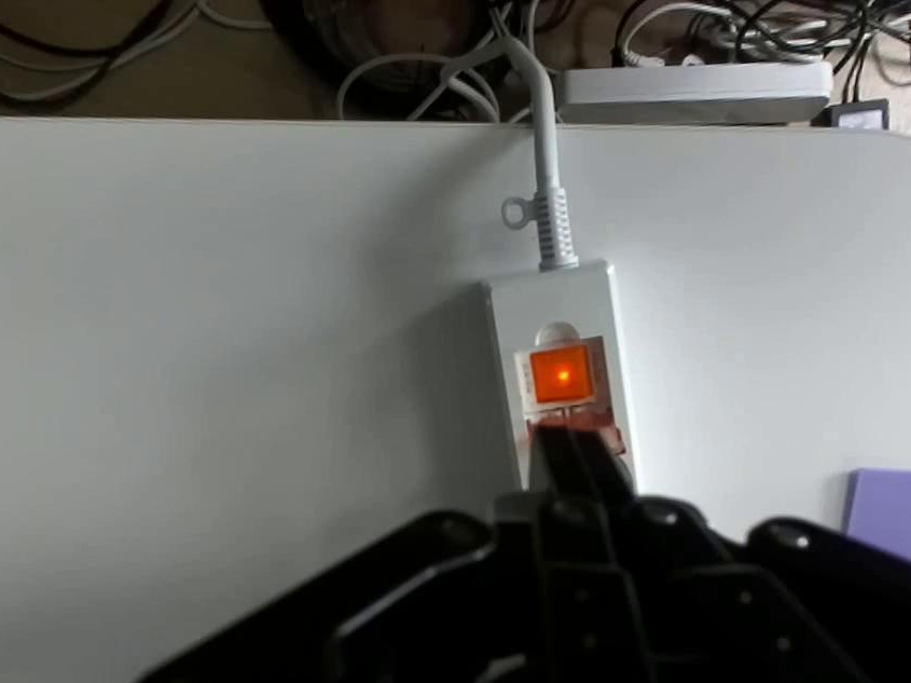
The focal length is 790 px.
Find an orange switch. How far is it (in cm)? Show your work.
Pixel: (561, 373)
Edge pixels: (534, 379), (589, 370)
Size in the image = sqrt((589 - 534)^2 + (379 - 370)^2) = 56 px
True size ≈ 2.1 cm
Depth = focal length * true size / size in the image = 790 * 2.1 / 56 = 29.6 cm
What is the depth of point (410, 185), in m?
0.320
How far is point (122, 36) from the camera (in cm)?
102.1
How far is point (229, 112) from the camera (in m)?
1.029
